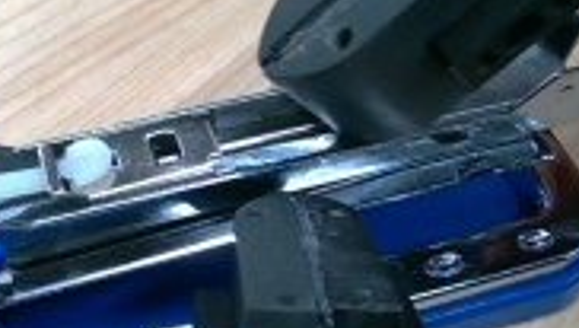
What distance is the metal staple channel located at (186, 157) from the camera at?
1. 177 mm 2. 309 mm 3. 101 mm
3
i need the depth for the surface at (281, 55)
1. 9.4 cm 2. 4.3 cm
1
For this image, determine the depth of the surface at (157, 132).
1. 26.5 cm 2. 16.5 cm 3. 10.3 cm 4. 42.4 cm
3
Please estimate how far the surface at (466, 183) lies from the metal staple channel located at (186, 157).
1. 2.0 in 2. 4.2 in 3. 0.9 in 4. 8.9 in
1
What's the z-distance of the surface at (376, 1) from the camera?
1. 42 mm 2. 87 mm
2
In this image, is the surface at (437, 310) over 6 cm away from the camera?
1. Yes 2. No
1
